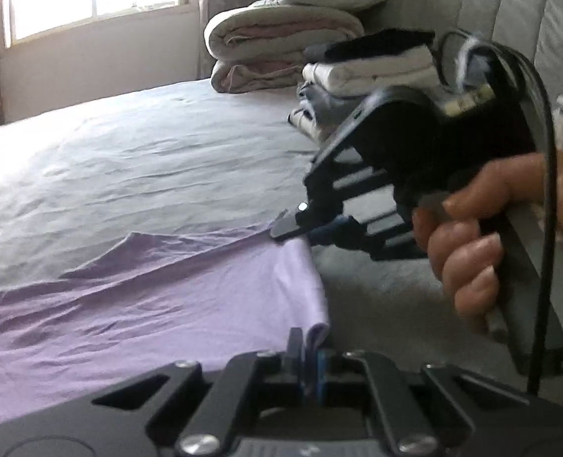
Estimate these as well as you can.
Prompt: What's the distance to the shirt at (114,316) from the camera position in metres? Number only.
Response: 0.228

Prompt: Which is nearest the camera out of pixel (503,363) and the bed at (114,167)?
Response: pixel (503,363)

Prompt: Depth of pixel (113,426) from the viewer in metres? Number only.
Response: 0.060

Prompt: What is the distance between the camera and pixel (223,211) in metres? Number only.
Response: 0.364

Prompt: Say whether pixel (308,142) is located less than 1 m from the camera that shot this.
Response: Yes

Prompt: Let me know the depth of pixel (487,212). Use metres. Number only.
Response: 0.152

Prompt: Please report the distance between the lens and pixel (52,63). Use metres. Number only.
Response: 2.036

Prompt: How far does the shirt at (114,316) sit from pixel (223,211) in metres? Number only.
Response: 0.164

